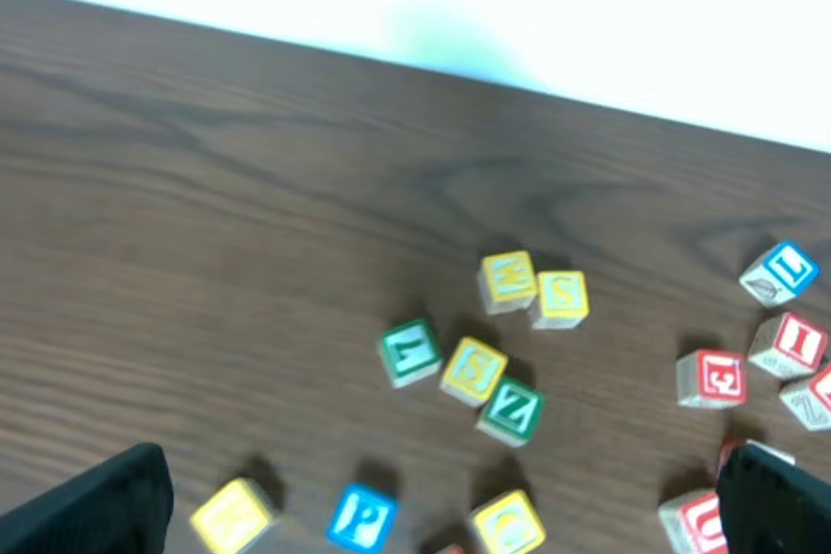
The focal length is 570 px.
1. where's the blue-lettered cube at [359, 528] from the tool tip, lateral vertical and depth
4.3 cm left, 18.2 cm down, 14.2 cm forward.
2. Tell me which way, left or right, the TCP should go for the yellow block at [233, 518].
Left.
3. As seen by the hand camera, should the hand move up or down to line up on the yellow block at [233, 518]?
Down.
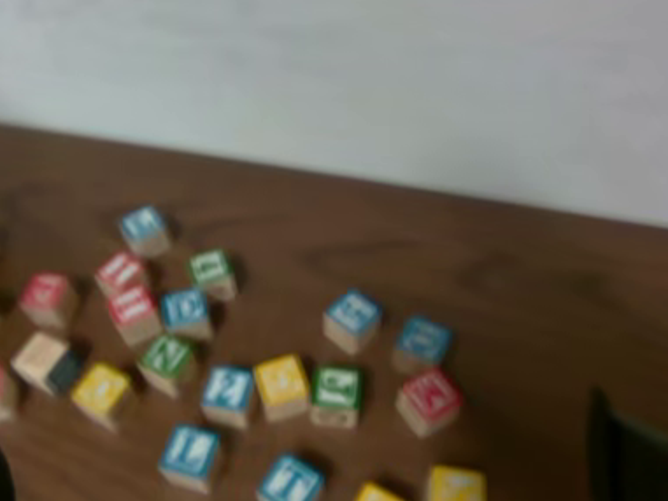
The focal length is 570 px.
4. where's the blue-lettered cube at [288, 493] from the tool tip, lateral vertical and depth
0.1 cm right, 19.6 cm down, 18.7 cm forward.
